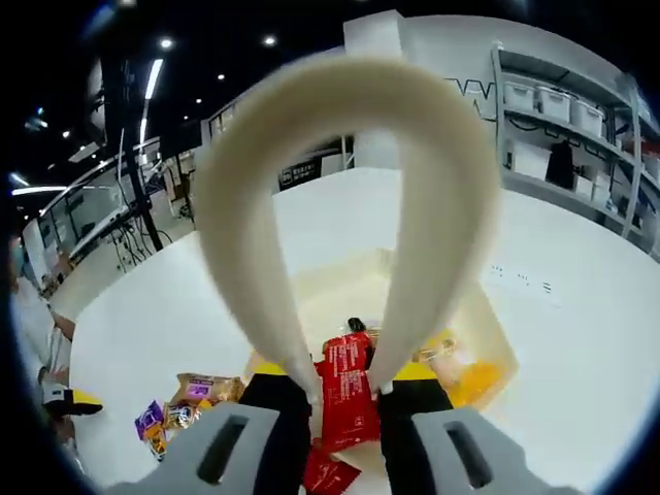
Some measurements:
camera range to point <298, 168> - 2085 millimeters
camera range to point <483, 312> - 162 millimeters
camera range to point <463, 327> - 171 millimeters
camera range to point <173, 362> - 160 millimeters
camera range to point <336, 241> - 348 millimeters
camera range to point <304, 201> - 541 millimeters
